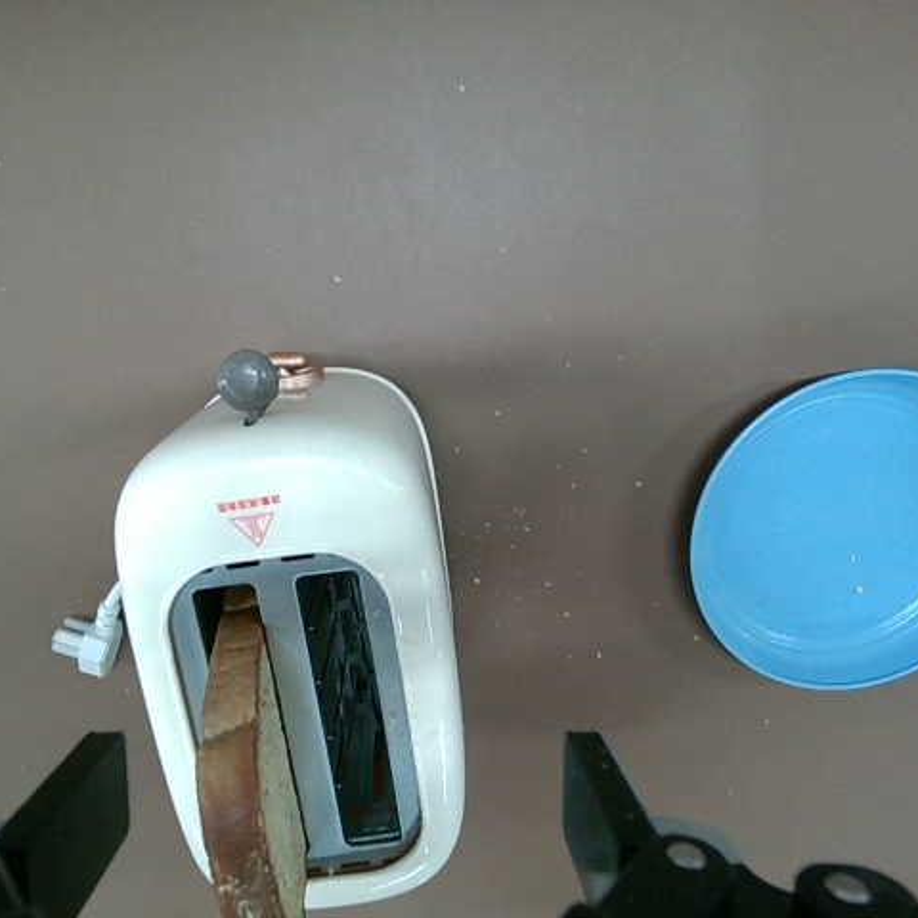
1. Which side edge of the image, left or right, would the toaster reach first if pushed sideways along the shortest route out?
Left.
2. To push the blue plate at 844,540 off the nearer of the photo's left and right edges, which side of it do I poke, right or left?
Left.
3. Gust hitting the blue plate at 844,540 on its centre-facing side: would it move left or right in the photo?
Right.
